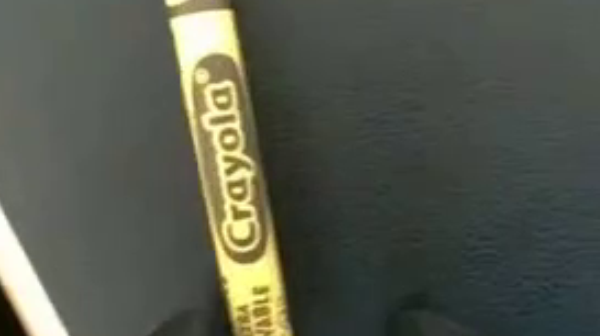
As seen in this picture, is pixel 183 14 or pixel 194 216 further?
pixel 194 216

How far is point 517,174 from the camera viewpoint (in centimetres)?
10.2

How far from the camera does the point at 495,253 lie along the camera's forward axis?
10.3 cm

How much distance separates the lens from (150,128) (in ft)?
0.364

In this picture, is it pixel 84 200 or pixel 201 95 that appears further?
pixel 84 200

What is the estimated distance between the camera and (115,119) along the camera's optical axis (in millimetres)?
112

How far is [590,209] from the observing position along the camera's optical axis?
10.0cm

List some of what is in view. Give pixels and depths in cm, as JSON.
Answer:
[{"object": "yellow crayon", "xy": [231, 205], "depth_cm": 9.4}]

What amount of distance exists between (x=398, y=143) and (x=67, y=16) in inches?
2.16

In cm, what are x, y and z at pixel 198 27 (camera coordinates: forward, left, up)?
(9.1, 1.3, 1.8)

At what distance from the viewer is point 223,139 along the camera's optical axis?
92mm

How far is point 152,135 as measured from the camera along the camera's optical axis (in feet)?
0.365

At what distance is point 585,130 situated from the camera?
0.099 meters

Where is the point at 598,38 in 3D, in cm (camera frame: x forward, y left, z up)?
(9.8, -3.9, 1.7)
